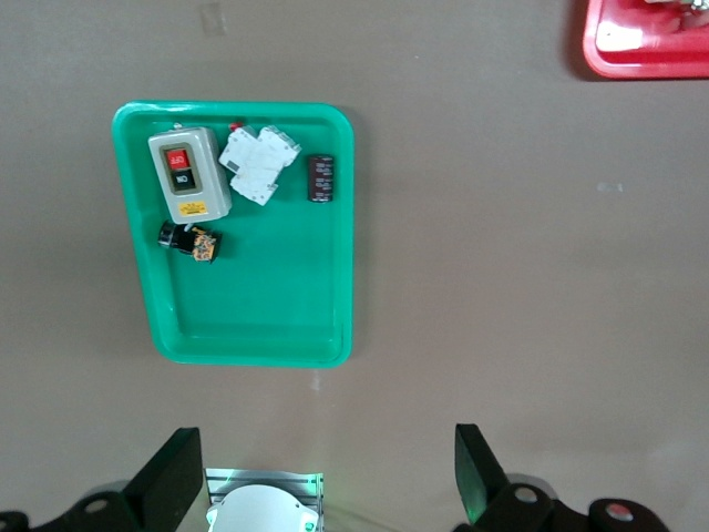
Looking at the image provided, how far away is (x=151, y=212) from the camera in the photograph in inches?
20.04

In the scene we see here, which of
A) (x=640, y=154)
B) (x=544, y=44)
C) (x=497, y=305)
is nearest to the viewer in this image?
(x=544, y=44)

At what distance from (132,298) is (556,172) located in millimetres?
561

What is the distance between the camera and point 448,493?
27.85 inches

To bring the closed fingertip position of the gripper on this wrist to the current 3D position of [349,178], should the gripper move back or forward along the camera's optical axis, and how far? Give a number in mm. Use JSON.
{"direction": "forward", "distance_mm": 311}

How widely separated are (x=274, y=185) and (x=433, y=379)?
0.348 meters

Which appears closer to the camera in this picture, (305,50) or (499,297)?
(305,50)

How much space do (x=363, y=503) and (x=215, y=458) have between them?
259 millimetres

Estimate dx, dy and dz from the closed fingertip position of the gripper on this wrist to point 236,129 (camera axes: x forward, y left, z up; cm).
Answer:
(28.9, 11.8, 21.2)

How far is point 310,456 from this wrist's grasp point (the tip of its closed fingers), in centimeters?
57.0

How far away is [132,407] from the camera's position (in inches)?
25.57

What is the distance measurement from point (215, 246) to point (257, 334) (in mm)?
140

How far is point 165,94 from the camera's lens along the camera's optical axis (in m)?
0.471

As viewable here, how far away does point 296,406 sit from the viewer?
641mm

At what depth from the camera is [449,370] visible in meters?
0.609

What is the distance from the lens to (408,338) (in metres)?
0.589

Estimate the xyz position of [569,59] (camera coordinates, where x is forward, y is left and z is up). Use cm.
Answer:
(44.8, -22.3, 22.3)

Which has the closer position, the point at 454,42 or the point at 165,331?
the point at 454,42

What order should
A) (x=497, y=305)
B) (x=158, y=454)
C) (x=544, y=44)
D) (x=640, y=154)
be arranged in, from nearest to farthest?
(x=158, y=454) < (x=544, y=44) < (x=640, y=154) < (x=497, y=305)

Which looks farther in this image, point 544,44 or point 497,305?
point 497,305

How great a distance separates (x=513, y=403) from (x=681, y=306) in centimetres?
25.7

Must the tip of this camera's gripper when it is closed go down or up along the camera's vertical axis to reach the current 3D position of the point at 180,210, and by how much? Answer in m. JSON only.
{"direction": "up", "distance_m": 0.129}

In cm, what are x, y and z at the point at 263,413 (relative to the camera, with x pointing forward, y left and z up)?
(64.8, 14.4, -21.7)

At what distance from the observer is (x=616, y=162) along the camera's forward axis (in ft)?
1.603

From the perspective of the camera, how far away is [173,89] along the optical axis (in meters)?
0.468

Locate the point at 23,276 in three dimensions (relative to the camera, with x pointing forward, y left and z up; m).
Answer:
(0.565, 0.444, -0.008)

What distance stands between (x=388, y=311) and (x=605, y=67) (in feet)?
1.195
